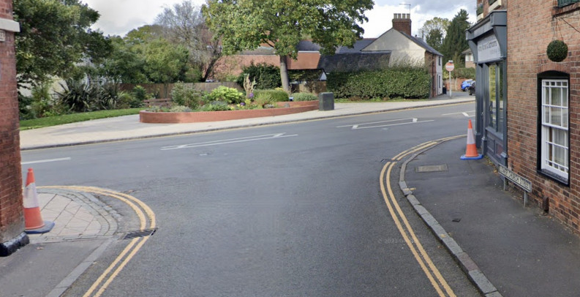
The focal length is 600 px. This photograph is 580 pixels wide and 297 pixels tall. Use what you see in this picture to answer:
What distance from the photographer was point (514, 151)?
11428 mm

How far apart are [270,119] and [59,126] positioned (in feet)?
34.0

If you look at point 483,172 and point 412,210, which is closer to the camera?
point 412,210

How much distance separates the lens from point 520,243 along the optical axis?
27.1 feet

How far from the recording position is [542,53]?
31.7 feet

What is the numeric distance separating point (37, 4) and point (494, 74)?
63.8ft

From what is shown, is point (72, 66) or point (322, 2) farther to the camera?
point (322, 2)

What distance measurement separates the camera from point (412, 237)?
9196 millimetres

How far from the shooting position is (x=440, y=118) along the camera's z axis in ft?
91.3

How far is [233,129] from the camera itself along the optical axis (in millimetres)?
26224

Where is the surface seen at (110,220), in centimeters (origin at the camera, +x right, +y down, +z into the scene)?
(-322, 130, 1079)

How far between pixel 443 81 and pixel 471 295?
64.5 metres

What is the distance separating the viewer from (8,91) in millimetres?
8986

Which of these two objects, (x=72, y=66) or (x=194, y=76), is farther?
(x=194, y=76)

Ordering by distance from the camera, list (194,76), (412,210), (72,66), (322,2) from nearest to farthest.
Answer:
(412,210)
(72,66)
(322,2)
(194,76)

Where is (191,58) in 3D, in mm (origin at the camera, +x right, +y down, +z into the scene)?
(-9178, -8409, 55849)

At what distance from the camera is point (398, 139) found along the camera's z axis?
2088 cm

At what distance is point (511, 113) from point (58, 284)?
8723 millimetres

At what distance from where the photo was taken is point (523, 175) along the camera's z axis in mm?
10838

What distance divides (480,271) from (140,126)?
22884 mm

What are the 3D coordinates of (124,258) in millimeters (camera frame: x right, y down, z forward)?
(-2340, 1561, 8494)

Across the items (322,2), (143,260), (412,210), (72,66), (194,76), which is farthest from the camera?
(194,76)

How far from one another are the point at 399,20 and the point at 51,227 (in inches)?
1912
